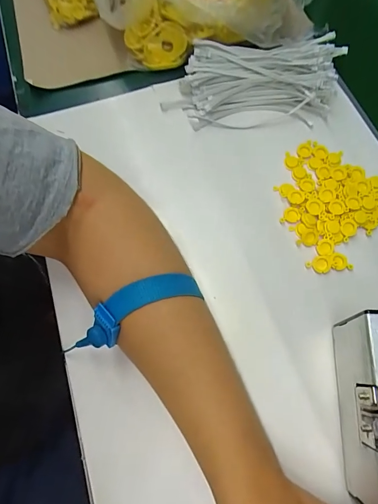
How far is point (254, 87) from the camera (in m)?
0.349
